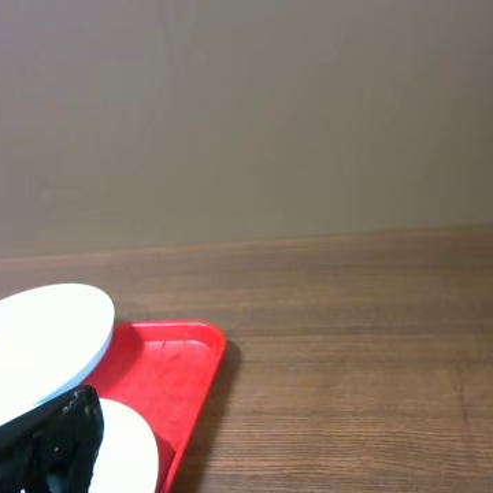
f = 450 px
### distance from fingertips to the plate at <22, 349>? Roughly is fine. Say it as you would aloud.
Forty-five centimetres.

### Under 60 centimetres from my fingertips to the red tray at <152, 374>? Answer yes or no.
Yes.

